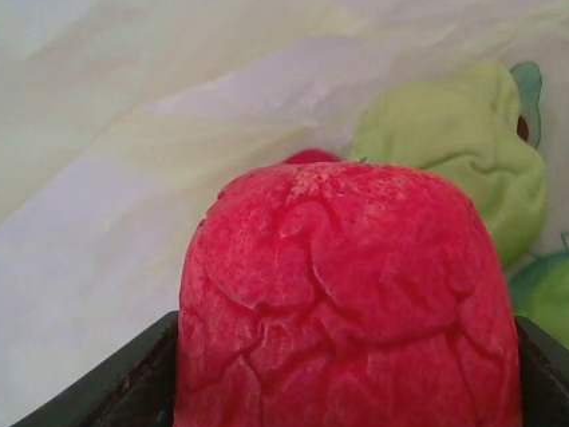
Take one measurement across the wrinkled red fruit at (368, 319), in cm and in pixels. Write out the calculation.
True span: about 5.3 cm
Edge pixels: (180, 319), (513, 319)
Apparent span = 513 - 180 = 333 px
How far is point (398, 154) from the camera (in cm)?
15.9
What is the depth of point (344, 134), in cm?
24.1
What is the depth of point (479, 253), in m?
0.086
